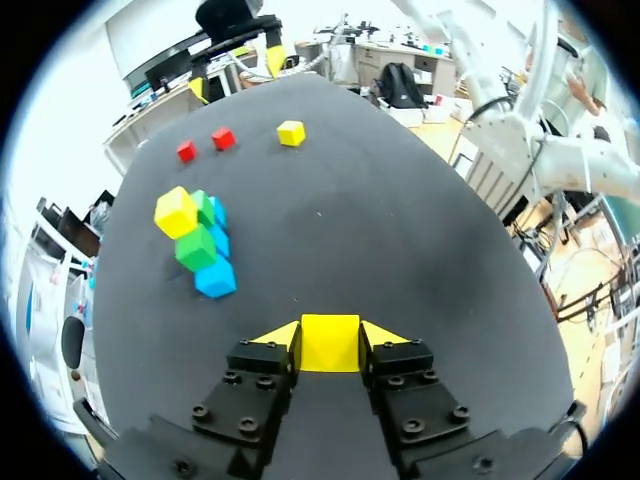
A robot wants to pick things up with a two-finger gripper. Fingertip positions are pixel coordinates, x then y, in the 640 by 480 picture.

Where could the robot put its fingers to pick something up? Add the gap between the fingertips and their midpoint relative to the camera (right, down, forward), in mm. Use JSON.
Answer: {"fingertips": [[274, 135], [312, 140]], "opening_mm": 76, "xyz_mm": [-61, -178, 314]}

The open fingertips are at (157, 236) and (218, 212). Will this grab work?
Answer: Yes

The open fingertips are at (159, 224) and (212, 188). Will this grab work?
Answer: Yes

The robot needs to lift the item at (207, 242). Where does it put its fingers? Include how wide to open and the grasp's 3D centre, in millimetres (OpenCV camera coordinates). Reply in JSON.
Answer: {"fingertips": [[170, 265], [204, 190]], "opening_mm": 88, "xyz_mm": [-138, -20, 170]}

